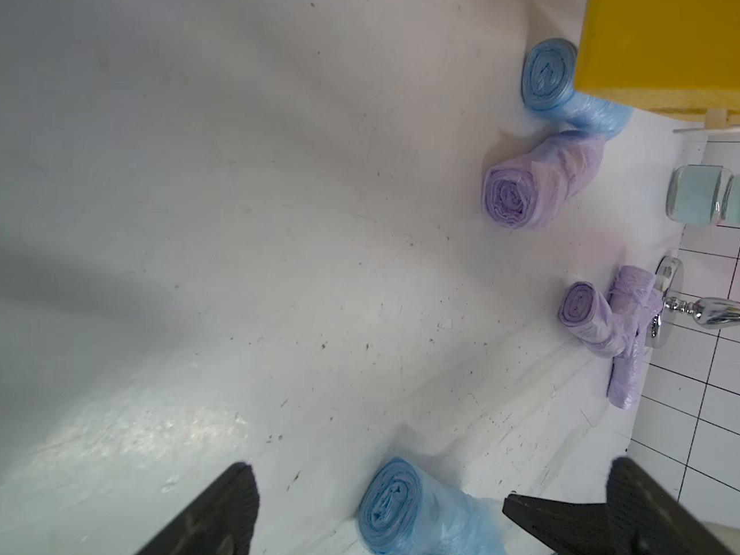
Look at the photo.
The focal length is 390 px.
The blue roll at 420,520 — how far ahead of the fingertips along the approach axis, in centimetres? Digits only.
4.8
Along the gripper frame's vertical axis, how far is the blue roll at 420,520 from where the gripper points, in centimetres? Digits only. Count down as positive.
10.0
